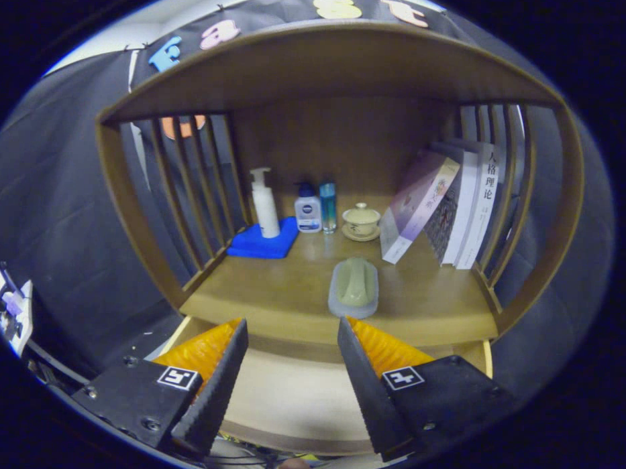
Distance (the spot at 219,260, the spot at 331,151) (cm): 37.2
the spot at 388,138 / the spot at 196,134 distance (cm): 40.1
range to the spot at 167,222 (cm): 95.5
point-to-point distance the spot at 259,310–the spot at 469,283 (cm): 37.4
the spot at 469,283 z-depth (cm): 30.9
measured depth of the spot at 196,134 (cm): 34.3
